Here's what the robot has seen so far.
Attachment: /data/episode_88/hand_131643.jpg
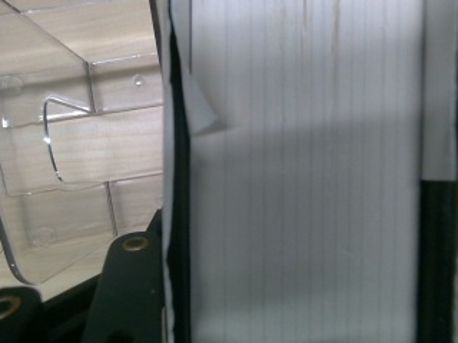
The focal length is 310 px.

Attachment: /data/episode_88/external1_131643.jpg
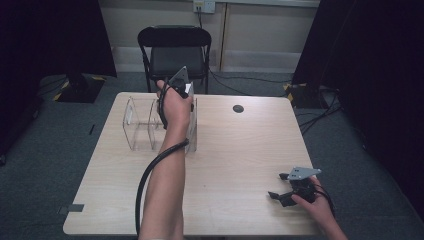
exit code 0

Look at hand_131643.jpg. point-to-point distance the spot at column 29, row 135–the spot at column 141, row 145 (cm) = 9
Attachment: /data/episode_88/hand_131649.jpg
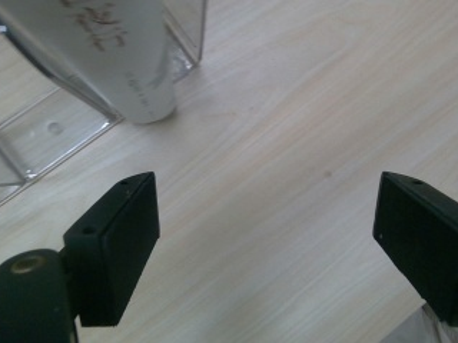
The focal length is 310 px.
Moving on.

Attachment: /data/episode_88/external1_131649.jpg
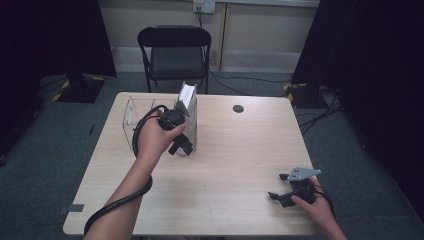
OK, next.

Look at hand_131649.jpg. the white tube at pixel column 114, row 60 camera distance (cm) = 11
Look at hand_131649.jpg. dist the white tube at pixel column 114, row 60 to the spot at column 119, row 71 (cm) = 1
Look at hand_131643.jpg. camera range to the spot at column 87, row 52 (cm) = 25
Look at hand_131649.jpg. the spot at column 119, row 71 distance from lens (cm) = 12
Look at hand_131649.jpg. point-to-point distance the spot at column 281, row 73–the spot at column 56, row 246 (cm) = 22
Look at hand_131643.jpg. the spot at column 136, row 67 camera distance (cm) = 25
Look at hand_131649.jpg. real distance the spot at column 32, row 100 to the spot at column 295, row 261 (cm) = 24
